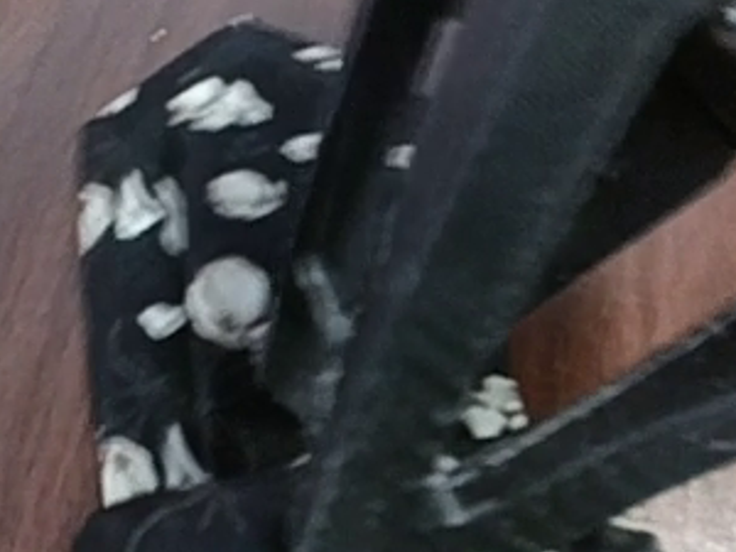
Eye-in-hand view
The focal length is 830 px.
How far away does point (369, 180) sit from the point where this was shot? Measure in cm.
Roughly 11.2cm

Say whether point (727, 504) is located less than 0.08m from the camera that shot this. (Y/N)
N

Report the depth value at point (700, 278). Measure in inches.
Roughly 6.4in

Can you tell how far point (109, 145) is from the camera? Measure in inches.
Roughly 6.8in

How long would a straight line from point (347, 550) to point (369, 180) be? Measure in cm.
Roughly 5.4cm

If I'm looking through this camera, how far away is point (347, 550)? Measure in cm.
Roughly 7.4cm

